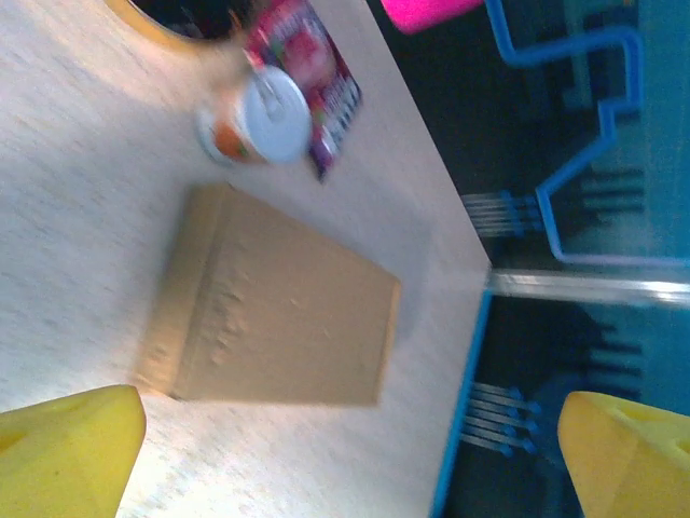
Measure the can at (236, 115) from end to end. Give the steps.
Physical span ≈ 9.5 cm
Edge pixels: (196, 116), (309, 114)
Span in the image = √((309 − 196)² + (116 − 114)²) = 113 px
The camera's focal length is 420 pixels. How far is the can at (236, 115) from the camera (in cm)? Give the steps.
Depth = focal length × physical span / span in the image = 420 × 9.5 / 113 = 35.3 cm
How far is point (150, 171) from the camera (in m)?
0.320
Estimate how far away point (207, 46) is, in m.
0.337
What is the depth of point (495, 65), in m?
0.561
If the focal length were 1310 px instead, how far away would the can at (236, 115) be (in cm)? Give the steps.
Depth = focal length × physical span / span in the image = 1310 × 9.5 / 113 = 110.1 cm
